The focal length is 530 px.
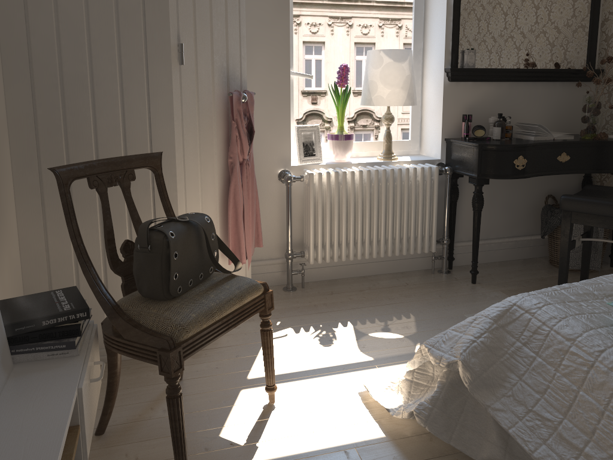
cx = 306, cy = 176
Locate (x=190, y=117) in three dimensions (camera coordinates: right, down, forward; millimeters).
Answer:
(-491, -249, 2228)

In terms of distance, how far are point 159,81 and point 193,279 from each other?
845 mm

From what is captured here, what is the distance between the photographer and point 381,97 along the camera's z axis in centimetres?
303

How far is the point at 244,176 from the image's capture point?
2503mm

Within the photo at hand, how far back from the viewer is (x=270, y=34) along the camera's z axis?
2.84m

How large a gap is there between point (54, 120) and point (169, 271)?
86cm

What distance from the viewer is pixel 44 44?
1974 millimetres

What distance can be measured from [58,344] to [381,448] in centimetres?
103

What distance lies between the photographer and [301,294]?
2.93 m

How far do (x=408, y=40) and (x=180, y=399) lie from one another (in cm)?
258

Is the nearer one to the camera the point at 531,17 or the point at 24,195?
the point at 24,195

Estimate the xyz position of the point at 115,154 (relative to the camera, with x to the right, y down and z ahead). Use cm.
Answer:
(-76, -9, 210)

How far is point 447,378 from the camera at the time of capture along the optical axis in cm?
160

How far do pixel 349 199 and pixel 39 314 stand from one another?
1859 mm

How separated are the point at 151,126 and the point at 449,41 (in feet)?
6.20

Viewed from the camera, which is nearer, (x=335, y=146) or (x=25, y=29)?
(x=25, y=29)

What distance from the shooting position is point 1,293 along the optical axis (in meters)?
1.80

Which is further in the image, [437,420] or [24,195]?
[24,195]

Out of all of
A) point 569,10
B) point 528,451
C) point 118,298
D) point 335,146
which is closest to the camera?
point 528,451

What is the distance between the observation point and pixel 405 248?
3.09 meters

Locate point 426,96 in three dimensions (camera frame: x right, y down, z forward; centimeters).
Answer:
(77, -52, 338)

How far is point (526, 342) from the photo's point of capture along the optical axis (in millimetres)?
1502

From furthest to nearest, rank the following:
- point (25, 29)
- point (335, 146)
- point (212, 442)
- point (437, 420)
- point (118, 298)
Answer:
point (335, 146) → point (118, 298) → point (25, 29) → point (212, 442) → point (437, 420)
